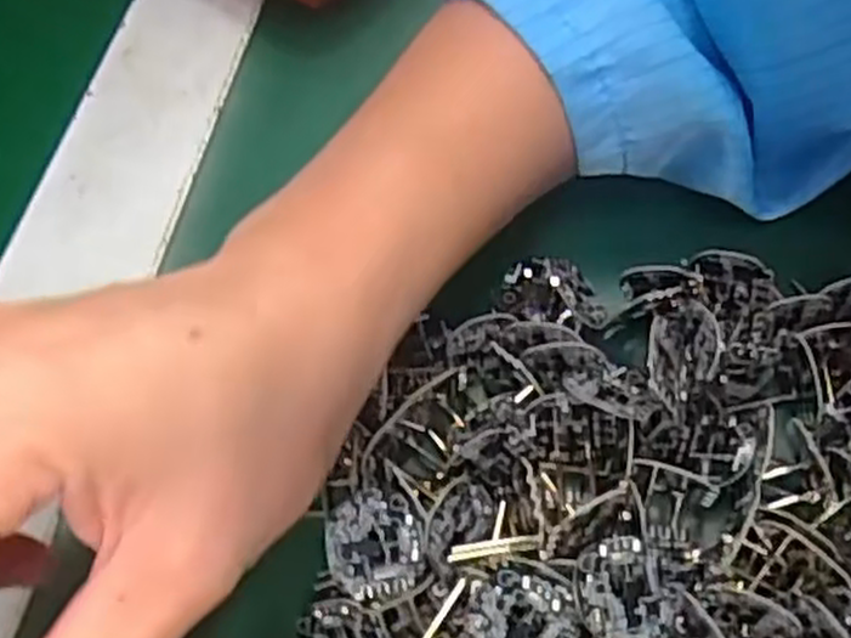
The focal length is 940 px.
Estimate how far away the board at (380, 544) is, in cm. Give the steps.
Edges: (374, 487), (374, 601)
True span ≈ 2.6 cm
Span in pixels = 601 − 487 = 114 px
Distance = focal length × true span / span in pixels = 940 × 2.6 / 114 = 21.4 cm
